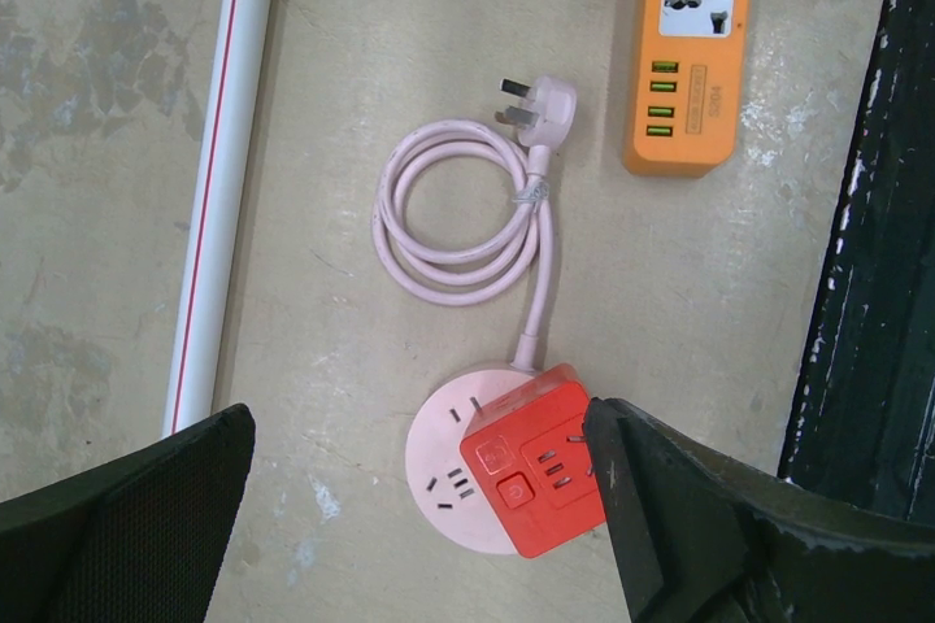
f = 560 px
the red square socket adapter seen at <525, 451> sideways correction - Right by 4 cm
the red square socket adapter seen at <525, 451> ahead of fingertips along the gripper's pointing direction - 3 cm
